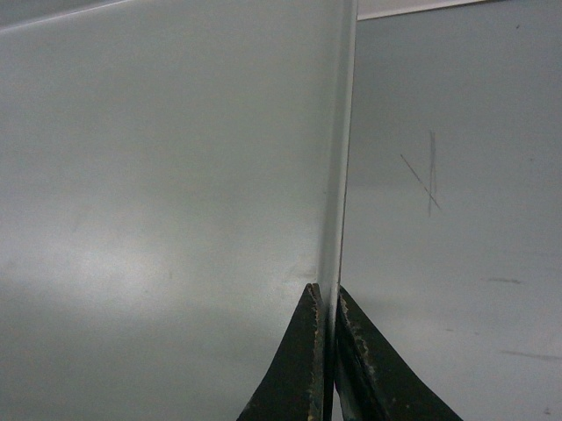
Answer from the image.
In the real scene, the point at <51, 28> and the tray at <176, 175> are separated by 0.16 m, point to point.
From the viewpoint of this photo, the point at <51, 28> is 0.22 m away.
The camera's distance to the tray at <176, 175> comes out to 0.14 m.
Between the point at <277, 210> and the point at <131, 32>, the one closer to the camera is the point at <277, 210>.
Judging by eye, the point at <270, 237> is 0.12 m from the camera.
